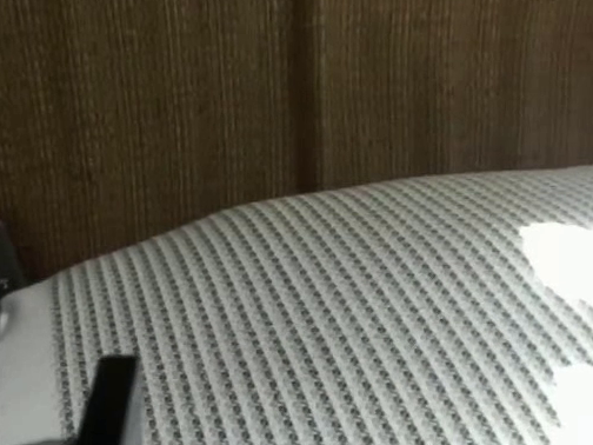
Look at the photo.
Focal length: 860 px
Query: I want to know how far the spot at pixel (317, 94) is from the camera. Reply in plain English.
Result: From the lens, the spot at pixel (317, 94) is about 44 centimeters away.
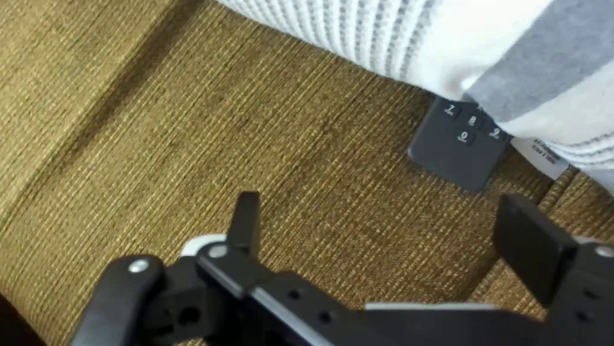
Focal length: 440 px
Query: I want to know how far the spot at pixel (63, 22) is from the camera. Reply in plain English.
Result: From the lens, the spot at pixel (63, 22) is about 28 centimeters away.
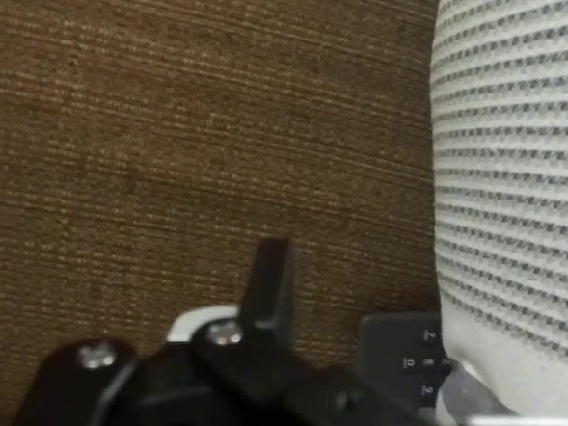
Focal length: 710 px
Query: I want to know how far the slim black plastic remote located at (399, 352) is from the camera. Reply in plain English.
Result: From the lens, the slim black plastic remote located at (399, 352) is about 32 centimeters away.
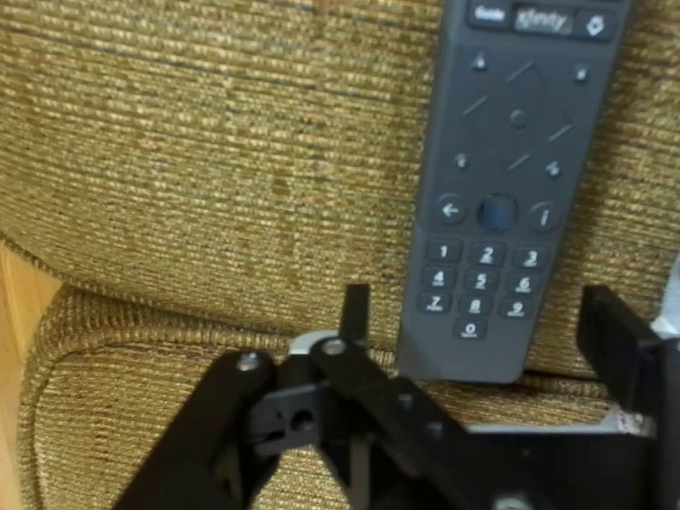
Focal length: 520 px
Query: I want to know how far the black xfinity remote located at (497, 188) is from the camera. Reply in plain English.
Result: From the lens, the black xfinity remote located at (497, 188) is about 14 centimeters away.
